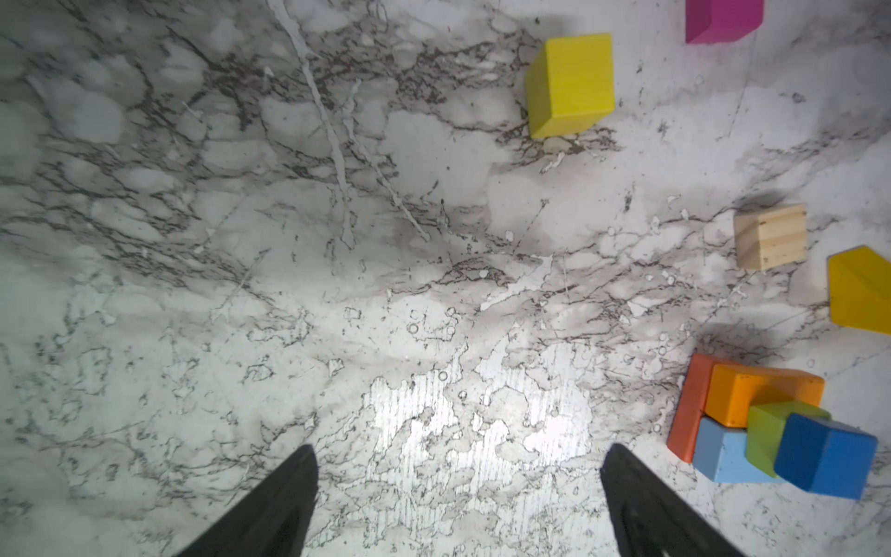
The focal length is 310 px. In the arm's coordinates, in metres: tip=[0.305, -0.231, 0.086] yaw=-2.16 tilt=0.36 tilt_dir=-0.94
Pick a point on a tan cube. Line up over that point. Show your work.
Tan cube: pixel (771, 233)
Going straight down, the gripper lands at: (435, 363)
Offset right in the image ≈ 0.185 m
Offset up in the image ≈ 0.066 m
Image right, in the arm's axes = (cos(yaw), sin(yaw)) = (cos(-2.16), sin(-2.16)) = (-0.556, -0.831)
Image up, in the arm's axes = (-sin(yaw), cos(yaw)) = (0.831, -0.556)
Move = offset right × image right + offset up × image up = 0.185 × (-0.556, -0.831) + 0.066 × (0.831, -0.556) = (-0.048, -0.190) m
Target = tip + move = (0.305, -0.231) + (-0.048, -0.190) = (0.257, -0.421) m
Distance to move = √((-0.048)² + (-0.190)²) = 0.196 m
Lined up before moving (within 0.02 m)? 0.196 ≥ 0.02, so no
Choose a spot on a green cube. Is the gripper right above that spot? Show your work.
Green cube: pixel (768, 416)
Going straight down, the gripper lands at: (435, 363)
Offset right in the image ≈ 0.169 m
Offset up in the image ≈ -0.022 m
Image right, in the arm's axes = (cos(yaw), sin(yaw)) = (cos(-2.16), sin(-2.16)) = (-0.556, -0.831)
Image up, in the arm's axes = (-sin(yaw), cos(yaw)) = (0.831, -0.556)
Move = offset right × image right + offset up × image up = 0.169 × (-0.556, -0.831) + (-0.022) × (0.831, -0.556) = (-0.112, -0.128) m
Target = tip + move = (0.305, -0.231) + (-0.112, -0.128) = (0.193, -0.359) m
Distance to move = √((-0.112)² + (-0.128)²) = 0.170 m
Lined up (within 0.02 m)? 0.170 ≥ 0.02, so no
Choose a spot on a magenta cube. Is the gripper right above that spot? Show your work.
Magenta cube: pixel (719, 20)
Going straight down, the gripper lands at: (435, 363)
Offset right in the image ≈ 0.141 m
Offset up in the image ≈ 0.164 m
Image right, in the arm's axes = (cos(yaw), sin(yaw)) = (cos(-2.16), sin(-2.16)) = (-0.556, -0.831)
Image up, in the arm's axes = (-sin(yaw), cos(yaw)) = (0.831, -0.556)
Move = offset right × image right + offset up × image up = 0.141 × (-0.556, -0.831) + 0.164 × (0.831, -0.556) = (0.058, -0.208) m
Target = tip + move = (0.305, -0.231) + (0.058, -0.208) = (0.363, -0.439) m
Distance to move = √(0.058² + (-0.208)²) = 0.216 m
Lined up (within 0.02 m)? 0.216 ≥ 0.02, so no
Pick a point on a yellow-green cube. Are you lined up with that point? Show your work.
Yellow-green cube: pixel (571, 89)
Going straight down, the gripper lands at: (435, 363)
Offset right in the image ≈ 0.059 m
Offset up in the image ≈ 0.125 m
Image right, in the arm's axes = (cos(yaw), sin(yaw)) = (cos(-2.16), sin(-2.16)) = (-0.556, -0.831)
Image up, in the arm's axes = (-sin(yaw), cos(yaw)) = (0.831, -0.556)
Move = offset right × image right + offset up × image up = 0.059 × (-0.556, -0.831) + 0.125 × (0.831, -0.556) = (0.071, -0.119) m
Target = tip + move = (0.305, -0.231) + (0.071, -0.119) = (0.376, -0.350) m
Distance to move = √(0.071² + (-0.119)²) = 0.139 m
Lined up (within 0.02 m)? 0.139 ≥ 0.02, so no
